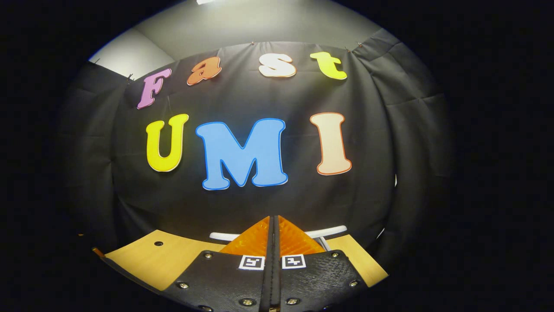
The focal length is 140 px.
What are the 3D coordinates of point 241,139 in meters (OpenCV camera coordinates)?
(-0.114, -0.086, 0.512)

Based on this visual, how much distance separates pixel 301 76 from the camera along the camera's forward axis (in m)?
0.529

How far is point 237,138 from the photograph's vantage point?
512mm

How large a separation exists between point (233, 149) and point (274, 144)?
6.14 inches

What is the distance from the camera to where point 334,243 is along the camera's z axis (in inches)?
20.08

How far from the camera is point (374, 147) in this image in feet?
1.710

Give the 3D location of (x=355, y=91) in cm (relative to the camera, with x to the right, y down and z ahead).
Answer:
(43.1, -39.6, 53.0)

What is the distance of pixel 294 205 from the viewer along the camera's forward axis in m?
0.514

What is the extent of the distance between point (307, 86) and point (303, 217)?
2.122 ft

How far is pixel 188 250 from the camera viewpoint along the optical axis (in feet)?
1.317

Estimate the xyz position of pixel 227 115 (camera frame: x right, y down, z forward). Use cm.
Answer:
(-17.9, -20.2, 51.3)

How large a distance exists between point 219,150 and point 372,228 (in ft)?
2.920

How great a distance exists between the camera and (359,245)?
1.425 ft

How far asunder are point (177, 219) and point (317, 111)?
85.9cm

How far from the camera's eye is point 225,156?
0.505 metres

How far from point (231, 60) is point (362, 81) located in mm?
732

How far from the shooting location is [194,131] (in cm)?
50.4

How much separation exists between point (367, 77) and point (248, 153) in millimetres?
844
